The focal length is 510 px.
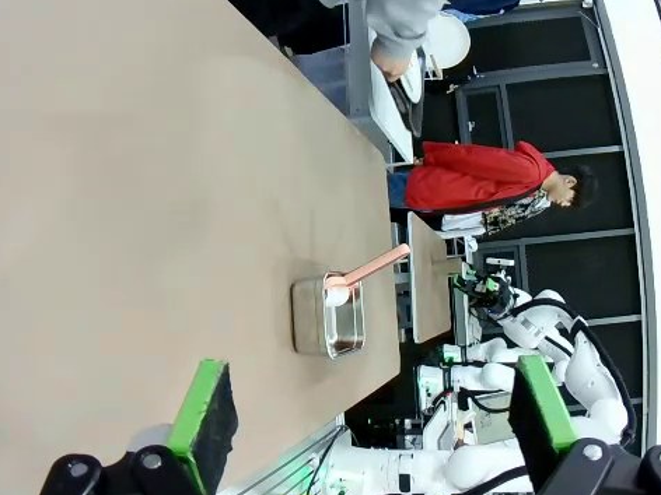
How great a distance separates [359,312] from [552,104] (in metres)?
4.140

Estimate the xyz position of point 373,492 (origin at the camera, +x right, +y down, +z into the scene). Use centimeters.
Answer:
(9.2, 57.7, 109.7)

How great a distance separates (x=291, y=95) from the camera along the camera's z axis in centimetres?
79.2

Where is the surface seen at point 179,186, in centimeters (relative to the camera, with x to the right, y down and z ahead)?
(-15.3, -6.1, 50.0)

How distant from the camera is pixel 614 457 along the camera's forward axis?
0.095 m

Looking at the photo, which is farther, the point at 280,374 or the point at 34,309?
the point at 280,374

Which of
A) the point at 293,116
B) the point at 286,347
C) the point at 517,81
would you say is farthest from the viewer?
the point at 517,81

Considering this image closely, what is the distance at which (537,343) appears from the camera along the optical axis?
1281 millimetres

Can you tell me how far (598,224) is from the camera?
13.178 feet

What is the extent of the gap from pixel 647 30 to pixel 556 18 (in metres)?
0.908

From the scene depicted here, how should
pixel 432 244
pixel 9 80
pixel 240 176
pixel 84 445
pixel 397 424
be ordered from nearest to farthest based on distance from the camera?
1. pixel 9 80
2. pixel 84 445
3. pixel 240 176
4. pixel 397 424
5. pixel 432 244

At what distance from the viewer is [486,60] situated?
448.2 cm

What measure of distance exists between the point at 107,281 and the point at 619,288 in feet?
14.613

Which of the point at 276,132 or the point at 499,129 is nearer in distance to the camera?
the point at 276,132

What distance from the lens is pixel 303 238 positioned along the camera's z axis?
0.788 m

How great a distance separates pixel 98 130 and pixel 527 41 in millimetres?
4809

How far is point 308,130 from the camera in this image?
2.773ft

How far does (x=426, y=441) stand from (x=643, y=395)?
9.280ft

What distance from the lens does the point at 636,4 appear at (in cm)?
371.3

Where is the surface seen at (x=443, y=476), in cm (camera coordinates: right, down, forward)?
(24.9, 52.5, 106.4)

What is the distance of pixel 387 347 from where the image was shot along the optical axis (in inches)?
47.36

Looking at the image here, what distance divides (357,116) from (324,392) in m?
0.857

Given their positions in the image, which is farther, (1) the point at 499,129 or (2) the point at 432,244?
(1) the point at 499,129
